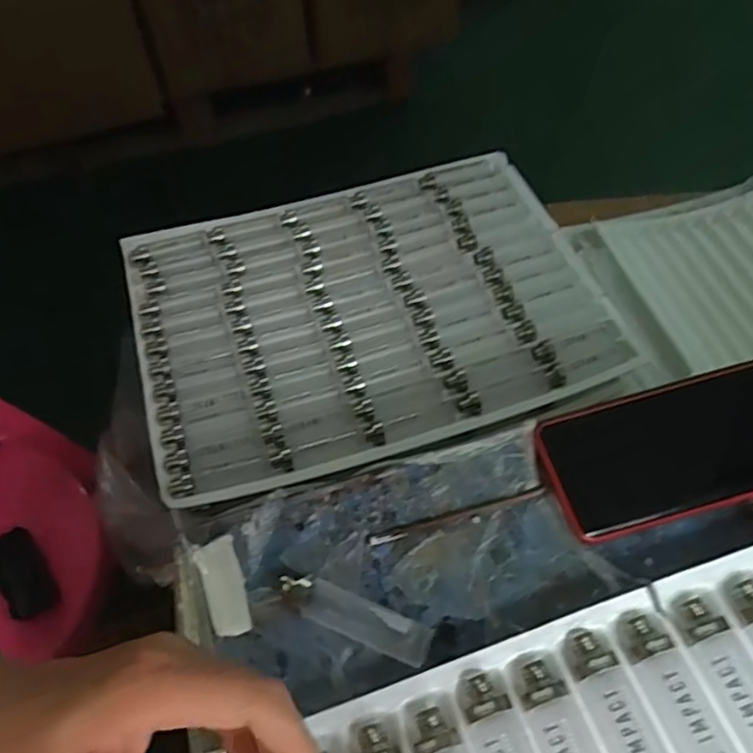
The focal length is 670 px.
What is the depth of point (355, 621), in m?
0.35
